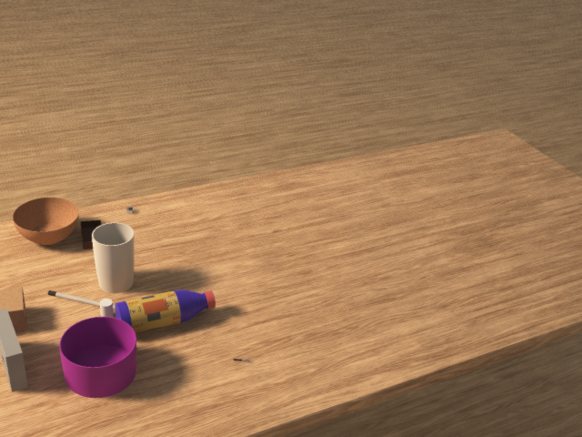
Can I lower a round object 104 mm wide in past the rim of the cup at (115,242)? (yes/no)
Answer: no
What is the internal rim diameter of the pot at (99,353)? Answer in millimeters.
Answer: 109
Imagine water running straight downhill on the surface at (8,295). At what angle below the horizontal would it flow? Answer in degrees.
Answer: 0
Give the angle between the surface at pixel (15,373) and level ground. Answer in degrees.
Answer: 90
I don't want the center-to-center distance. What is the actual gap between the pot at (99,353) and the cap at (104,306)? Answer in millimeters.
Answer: 64
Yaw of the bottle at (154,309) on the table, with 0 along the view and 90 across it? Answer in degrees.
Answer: 63
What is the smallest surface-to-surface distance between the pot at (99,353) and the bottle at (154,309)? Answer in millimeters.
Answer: 16
